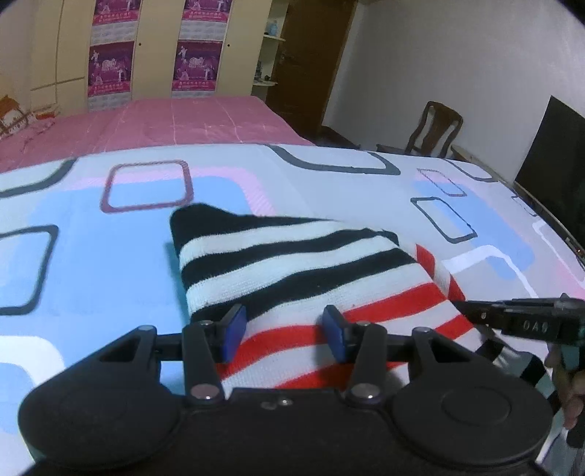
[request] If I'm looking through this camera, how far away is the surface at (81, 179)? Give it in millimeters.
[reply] Roughly 257 mm from the viewpoint.
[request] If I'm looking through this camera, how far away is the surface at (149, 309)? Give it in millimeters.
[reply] Roughly 165 mm from the viewpoint.
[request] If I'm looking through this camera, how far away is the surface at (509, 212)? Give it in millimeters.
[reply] Roughly 483 mm from the viewpoint.
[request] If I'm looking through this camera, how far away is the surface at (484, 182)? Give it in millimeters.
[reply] Roughly 600 mm from the viewpoint.
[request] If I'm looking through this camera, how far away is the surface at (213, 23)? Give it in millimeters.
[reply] Roughly 1516 mm from the viewpoint.
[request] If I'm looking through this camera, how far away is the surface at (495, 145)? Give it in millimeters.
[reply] Roughly 1257 mm from the viewpoint.
